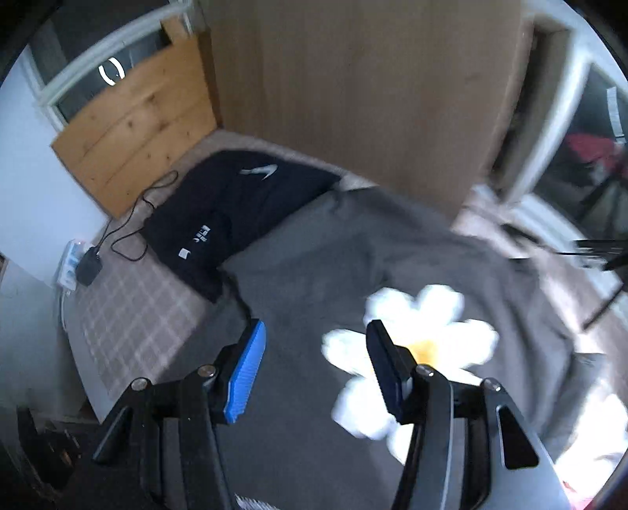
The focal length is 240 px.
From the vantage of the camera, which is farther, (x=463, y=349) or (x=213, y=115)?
(x=213, y=115)

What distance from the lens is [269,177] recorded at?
38.0cm

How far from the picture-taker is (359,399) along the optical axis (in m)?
0.24

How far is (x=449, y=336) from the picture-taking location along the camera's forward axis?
0.833 ft

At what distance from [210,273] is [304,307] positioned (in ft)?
0.49

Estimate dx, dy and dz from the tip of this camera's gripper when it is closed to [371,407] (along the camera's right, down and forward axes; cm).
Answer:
(6.3, 13.0, 10.1)

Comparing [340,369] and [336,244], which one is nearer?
[340,369]

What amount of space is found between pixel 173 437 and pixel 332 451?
221 millimetres

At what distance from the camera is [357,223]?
349 mm

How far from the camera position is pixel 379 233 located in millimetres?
337

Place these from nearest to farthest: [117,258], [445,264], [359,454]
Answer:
1. [359,454]
2. [445,264]
3. [117,258]

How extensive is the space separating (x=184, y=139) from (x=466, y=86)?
1.845 ft

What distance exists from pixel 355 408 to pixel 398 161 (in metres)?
0.34

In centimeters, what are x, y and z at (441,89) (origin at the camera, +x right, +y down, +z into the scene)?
(15.5, -20.8, 20.9)

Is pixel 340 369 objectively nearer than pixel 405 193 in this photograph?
Yes

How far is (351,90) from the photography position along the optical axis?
295 millimetres

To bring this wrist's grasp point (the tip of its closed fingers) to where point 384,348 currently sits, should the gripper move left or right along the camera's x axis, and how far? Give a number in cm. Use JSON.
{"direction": "right", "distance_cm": 2.6}

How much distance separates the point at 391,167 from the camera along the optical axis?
0.35m

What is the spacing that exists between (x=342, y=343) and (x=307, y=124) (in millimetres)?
373

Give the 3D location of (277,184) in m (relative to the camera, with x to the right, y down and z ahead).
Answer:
(-0.058, -0.119, 0.366)

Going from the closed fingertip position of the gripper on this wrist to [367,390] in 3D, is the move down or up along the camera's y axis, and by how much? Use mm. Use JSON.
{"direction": "down", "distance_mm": 112}

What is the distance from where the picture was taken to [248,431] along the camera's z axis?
0.750 ft

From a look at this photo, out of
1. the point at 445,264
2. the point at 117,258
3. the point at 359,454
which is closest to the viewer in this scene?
the point at 359,454

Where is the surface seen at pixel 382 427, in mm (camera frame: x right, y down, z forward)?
(78, 190, 216)

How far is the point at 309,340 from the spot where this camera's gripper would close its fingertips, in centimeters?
16.2

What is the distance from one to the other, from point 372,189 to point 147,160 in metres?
0.48

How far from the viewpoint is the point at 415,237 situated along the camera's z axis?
12.82 inches
